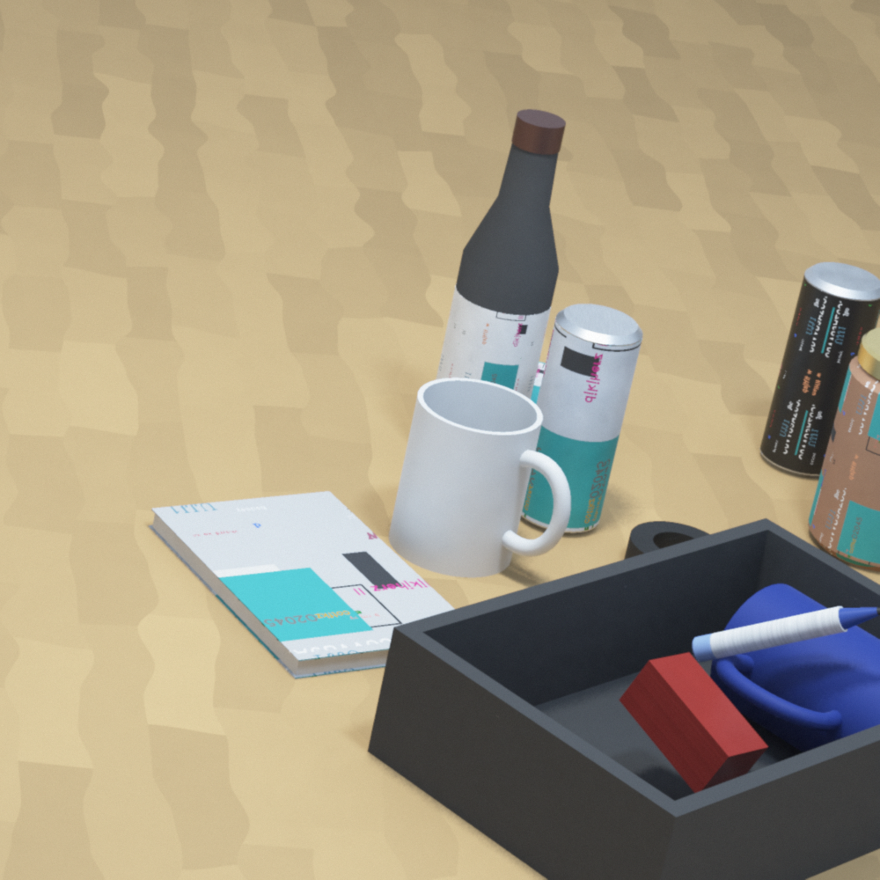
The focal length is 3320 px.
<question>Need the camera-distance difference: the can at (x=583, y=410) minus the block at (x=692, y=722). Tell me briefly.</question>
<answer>27 cm more distance.</answer>
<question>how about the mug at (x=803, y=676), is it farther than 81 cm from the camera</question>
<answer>Yes.</answer>
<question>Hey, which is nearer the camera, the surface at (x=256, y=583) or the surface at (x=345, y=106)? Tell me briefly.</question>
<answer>The surface at (x=256, y=583), by the look of it.</answer>
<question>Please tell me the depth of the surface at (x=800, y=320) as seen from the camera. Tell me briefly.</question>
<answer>Estimated at 212 cm.</answer>
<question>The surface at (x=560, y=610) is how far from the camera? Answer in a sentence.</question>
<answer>Its depth is about 178 cm.</answer>
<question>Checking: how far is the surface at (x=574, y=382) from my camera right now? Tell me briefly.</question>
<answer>Roughly 197 cm from the viewpoint.</answer>
